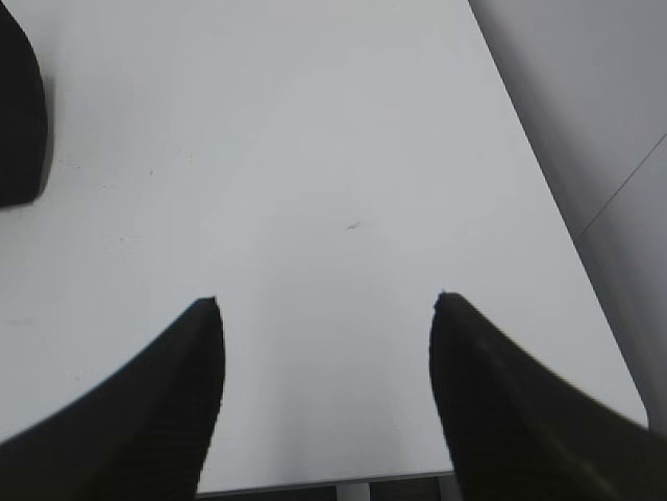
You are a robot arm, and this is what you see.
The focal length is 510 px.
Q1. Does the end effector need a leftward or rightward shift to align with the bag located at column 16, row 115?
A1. left

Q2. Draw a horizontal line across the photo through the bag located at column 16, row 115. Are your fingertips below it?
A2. yes

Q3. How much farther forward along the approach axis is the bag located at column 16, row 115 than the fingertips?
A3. 11.4 in

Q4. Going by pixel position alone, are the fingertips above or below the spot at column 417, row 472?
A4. above

